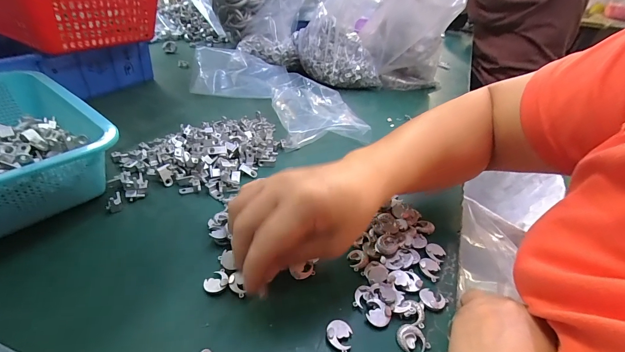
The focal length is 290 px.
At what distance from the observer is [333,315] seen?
23.2cm

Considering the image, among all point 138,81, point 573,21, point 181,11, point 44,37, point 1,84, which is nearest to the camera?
point 1,84

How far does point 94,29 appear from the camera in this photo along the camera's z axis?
0.416 meters

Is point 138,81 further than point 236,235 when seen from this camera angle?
Yes

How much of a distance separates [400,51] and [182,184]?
503 mm

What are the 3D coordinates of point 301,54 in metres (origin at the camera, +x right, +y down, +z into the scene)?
(-0.026, -0.266, 0.647)

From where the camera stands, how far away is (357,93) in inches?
25.25

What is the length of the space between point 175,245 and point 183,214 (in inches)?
1.63

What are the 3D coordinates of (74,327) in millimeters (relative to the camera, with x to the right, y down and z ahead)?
(-165, 105, 199)

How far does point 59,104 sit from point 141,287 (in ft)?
0.874

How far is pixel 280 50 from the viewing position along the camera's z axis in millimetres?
657

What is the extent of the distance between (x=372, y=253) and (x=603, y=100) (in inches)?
7.94

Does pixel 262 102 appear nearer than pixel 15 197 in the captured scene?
No

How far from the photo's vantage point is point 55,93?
34.3 centimetres

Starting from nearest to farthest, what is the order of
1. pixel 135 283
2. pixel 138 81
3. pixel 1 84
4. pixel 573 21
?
1. pixel 135 283
2. pixel 1 84
3. pixel 138 81
4. pixel 573 21

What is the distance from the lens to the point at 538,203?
584 millimetres

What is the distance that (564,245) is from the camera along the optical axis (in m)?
0.193

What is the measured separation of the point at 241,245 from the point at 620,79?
27.6cm

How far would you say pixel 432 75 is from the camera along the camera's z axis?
2.216 ft

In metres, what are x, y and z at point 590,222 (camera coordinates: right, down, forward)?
(0.167, 0.028, 0.184)

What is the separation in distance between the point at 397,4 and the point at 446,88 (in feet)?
0.738

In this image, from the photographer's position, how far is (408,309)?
0.234 meters

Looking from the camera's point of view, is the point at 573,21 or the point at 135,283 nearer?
the point at 135,283
